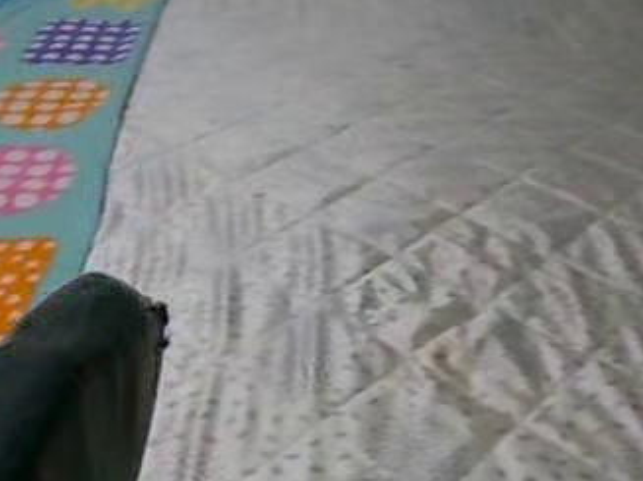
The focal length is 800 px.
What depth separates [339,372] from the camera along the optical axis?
567mm

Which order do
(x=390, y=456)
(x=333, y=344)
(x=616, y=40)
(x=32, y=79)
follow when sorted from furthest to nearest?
(x=616, y=40), (x=32, y=79), (x=333, y=344), (x=390, y=456)

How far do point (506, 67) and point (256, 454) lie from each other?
2.292ft

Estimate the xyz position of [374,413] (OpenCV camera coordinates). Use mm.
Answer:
(36, 117, 534)

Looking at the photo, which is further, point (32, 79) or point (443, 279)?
point (32, 79)

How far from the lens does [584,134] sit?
0.883 m

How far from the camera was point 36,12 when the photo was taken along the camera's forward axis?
1.118 m

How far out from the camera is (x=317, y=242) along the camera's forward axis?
70.0cm

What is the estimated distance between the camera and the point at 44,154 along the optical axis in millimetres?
821

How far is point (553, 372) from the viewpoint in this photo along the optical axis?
567 mm

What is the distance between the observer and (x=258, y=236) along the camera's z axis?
0.708 meters

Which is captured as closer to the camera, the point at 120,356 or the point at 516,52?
the point at 120,356

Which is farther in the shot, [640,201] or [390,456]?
[640,201]

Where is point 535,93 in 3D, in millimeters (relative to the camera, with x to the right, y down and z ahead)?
(260, -178, 969)

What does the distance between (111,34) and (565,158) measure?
60.8 cm

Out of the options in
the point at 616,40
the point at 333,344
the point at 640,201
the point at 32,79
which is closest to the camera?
the point at 333,344

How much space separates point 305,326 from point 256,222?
150 mm

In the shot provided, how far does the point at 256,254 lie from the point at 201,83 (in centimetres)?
35.7

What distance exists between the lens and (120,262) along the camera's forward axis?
2.215 feet

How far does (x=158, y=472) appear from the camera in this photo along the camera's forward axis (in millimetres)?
493

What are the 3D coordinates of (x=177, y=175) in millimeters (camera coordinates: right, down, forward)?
(-138, -62, 793)

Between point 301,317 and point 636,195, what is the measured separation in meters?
0.375

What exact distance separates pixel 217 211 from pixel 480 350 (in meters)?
0.283
